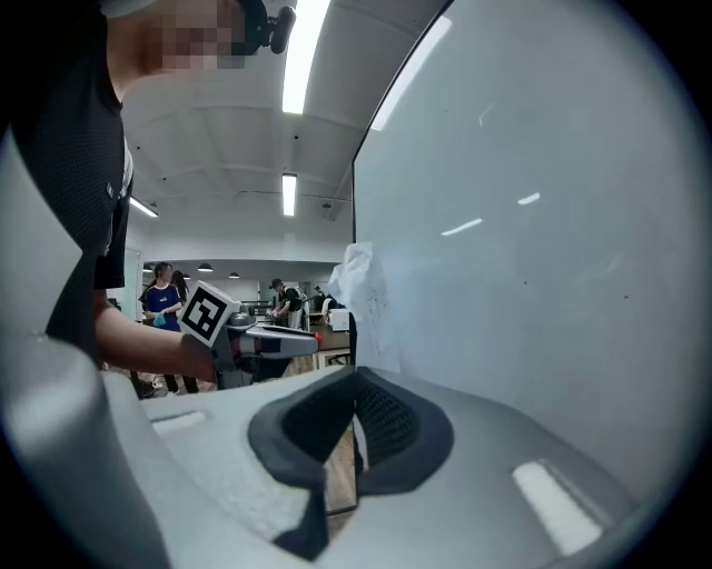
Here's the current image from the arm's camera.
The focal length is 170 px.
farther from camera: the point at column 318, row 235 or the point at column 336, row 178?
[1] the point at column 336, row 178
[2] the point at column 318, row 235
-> 2
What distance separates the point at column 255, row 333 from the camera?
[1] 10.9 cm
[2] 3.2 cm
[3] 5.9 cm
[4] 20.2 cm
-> 4
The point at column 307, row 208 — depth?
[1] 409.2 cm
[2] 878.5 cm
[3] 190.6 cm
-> 1
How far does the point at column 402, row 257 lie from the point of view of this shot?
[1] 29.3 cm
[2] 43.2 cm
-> 1
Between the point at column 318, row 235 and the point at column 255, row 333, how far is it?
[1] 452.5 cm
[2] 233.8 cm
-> 1
